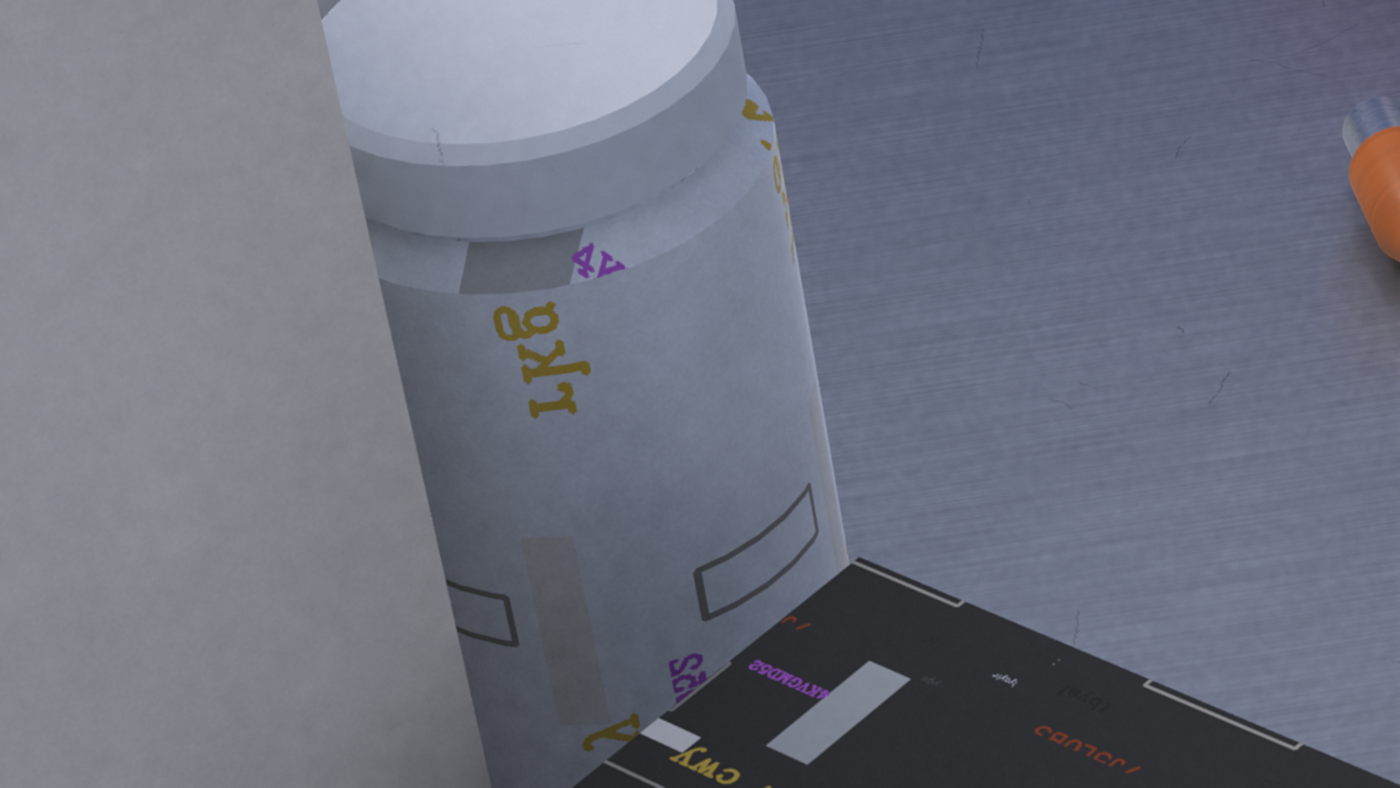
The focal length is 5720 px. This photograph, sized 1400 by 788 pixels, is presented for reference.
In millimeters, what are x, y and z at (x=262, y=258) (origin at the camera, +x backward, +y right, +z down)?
(-682, -52, -16)

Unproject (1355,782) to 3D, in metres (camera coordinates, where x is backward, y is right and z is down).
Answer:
(-0.674, 0.077, 0.046)

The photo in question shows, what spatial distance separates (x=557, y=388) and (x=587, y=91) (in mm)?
39

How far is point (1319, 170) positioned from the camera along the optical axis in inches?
35.90

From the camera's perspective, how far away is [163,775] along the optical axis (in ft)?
2.33

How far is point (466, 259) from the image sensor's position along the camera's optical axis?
73.1 centimetres

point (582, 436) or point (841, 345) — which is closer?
point (582, 436)

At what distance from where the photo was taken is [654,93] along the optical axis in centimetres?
72.5

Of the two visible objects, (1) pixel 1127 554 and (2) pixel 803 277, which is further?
(2) pixel 803 277

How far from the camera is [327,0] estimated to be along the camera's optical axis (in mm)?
964

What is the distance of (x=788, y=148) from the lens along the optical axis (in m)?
0.94

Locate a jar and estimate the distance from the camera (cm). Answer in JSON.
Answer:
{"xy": [591, 350], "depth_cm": 73.4}

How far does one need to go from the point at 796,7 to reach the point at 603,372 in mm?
250

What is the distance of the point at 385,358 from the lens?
0.70 meters

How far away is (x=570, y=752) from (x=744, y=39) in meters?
0.23

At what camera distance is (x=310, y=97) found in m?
0.68

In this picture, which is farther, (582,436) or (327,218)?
(582,436)
